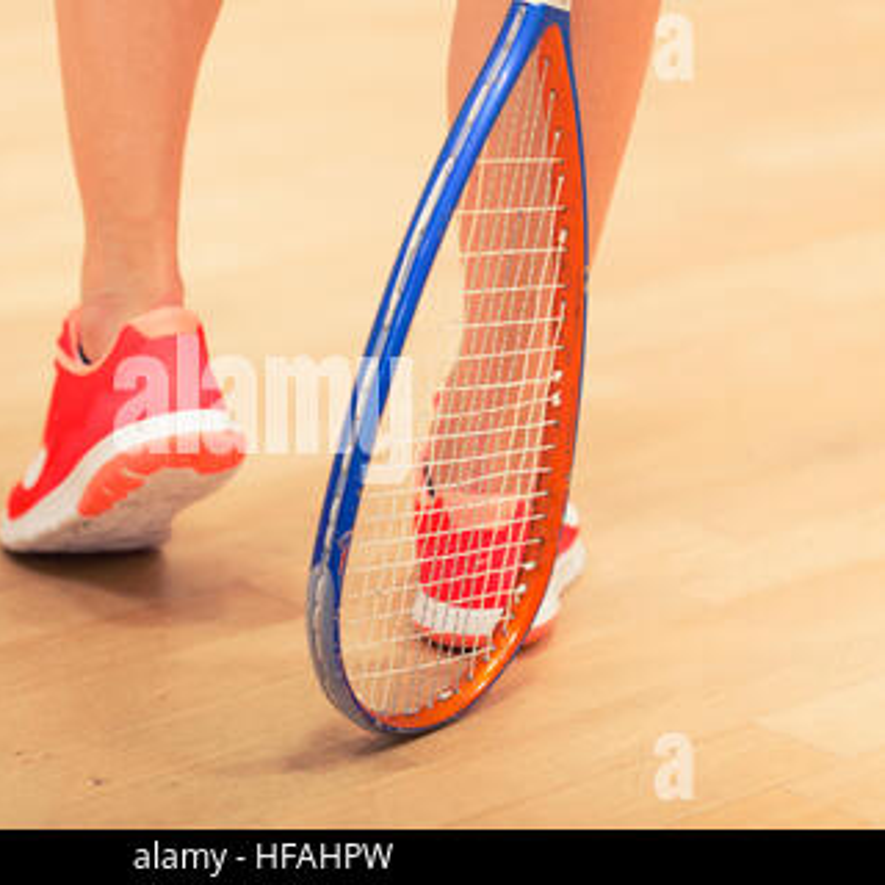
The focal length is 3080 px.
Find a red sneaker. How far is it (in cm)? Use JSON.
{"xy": [125, 441], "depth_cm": 163.6}
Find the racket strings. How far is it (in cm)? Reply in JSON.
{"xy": [468, 427], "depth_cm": 158.7}
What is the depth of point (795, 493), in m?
1.850
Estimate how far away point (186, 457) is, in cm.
162.2
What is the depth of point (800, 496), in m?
1.846
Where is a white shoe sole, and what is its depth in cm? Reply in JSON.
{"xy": [134, 504], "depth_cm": 167.0}
